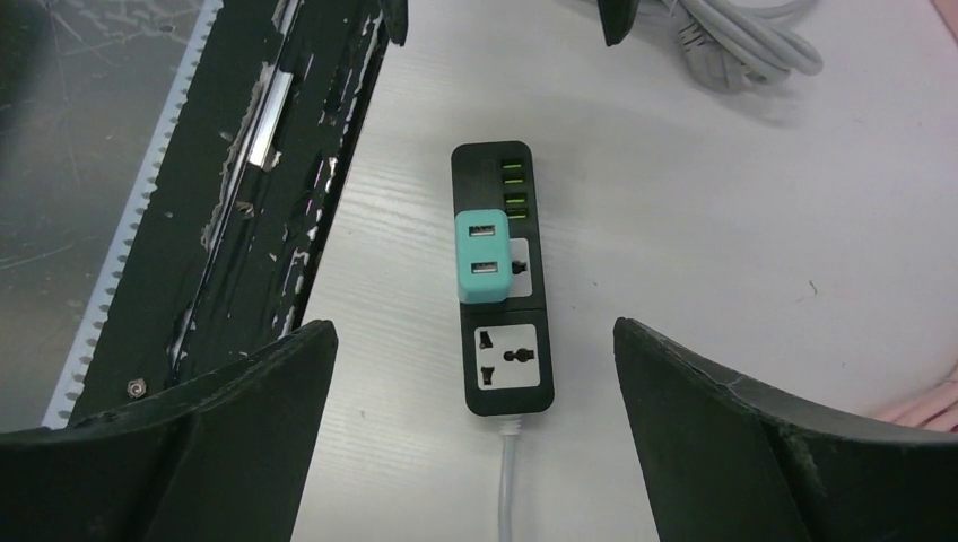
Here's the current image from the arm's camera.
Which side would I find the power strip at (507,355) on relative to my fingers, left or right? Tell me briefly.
I'm going with right.
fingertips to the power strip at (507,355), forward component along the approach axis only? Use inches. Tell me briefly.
Roughly 2.1 in.
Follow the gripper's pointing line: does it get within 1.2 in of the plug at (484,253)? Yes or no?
No.
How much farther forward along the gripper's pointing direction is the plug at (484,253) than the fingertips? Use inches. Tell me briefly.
Approx. 2.8 in.
